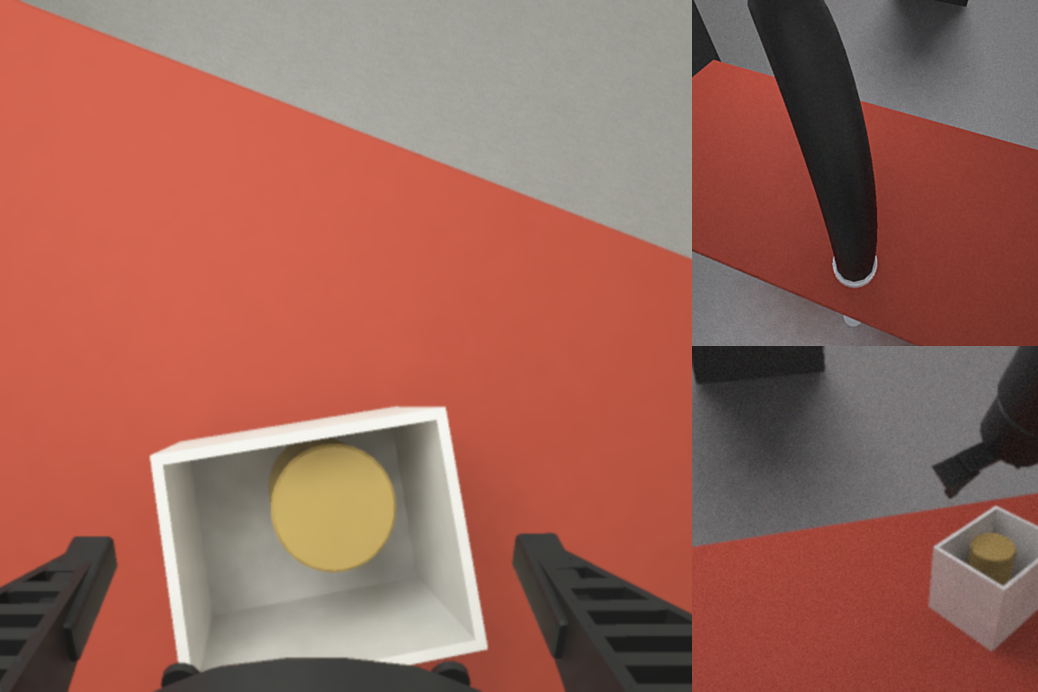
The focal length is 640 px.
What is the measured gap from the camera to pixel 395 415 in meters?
0.213

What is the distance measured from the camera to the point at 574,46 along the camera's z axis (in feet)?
4.025

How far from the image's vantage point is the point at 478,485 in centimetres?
29.7

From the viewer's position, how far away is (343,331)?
29.5 cm

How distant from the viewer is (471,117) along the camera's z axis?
46.70 inches

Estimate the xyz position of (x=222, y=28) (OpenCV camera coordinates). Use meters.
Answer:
(-0.223, -0.573, 1.139)

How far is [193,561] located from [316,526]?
0.181ft

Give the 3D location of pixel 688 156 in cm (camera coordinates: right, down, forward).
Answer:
(63.9, -35.5, 123.6)

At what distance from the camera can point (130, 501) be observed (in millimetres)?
275

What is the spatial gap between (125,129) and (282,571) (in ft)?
0.700

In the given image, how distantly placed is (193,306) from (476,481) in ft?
0.500

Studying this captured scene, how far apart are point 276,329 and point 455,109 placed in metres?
1.017

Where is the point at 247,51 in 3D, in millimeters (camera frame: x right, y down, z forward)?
(-179, -532, 1141)

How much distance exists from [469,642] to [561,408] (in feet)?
0.432

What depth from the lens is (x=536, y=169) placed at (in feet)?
3.916

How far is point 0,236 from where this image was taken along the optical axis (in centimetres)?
27.8

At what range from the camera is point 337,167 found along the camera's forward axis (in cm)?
30.2

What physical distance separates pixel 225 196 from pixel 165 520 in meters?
0.156
